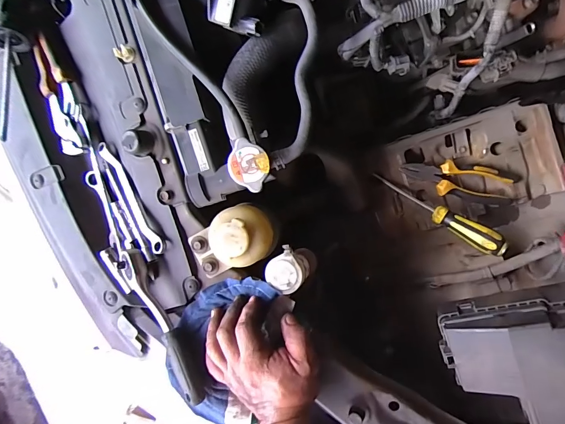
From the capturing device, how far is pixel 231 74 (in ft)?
1.332

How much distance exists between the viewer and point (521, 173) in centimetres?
52.9

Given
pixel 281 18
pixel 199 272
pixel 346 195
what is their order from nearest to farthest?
pixel 281 18 < pixel 199 272 < pixel 346 195

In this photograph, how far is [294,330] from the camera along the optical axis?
0.372m

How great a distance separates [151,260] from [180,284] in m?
0.047

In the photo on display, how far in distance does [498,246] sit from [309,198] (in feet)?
0.899

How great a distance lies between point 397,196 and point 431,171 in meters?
0.065

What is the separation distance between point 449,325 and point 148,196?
0.391 metres

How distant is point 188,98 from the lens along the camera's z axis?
0.407 m

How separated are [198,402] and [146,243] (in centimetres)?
19.7

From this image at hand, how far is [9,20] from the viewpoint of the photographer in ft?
1.509

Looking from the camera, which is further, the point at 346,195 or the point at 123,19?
the point at 346,195

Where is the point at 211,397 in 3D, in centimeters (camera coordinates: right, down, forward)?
(-8.2, 21.6, 41.6)

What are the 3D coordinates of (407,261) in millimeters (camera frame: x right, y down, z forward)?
(206, 82, 572)

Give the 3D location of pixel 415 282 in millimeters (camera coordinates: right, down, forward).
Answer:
(217, 115, 564)

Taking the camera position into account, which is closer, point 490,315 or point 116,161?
point 490,315

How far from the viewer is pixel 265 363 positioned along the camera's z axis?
35.5cm

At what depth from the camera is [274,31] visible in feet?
1.356

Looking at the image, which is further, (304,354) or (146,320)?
(146,320)

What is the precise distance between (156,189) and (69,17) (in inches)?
9.82

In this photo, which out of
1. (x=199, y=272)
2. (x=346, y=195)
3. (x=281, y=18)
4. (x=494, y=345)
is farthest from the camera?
(x=346, y=195)

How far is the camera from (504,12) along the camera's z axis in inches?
14.68

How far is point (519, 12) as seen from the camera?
1.430 feet
